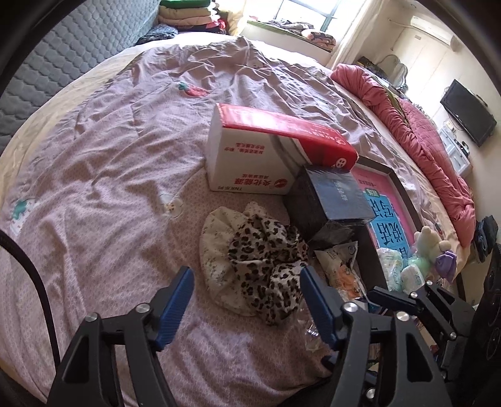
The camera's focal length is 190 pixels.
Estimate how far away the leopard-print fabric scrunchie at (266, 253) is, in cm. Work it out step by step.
Real span ≈ 8.4 cm
Edges: (258, 315), (273, 219)
Span in pixels = sqrt((273 - 258)^2 + (315 - 219)^2) = 97 px
Depth = focal length * real span / span in pixels = 190 * 8.4 / 97 = 16.5 cm
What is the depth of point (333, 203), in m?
0.18
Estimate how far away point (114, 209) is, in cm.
15.9
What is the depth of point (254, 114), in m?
0.18
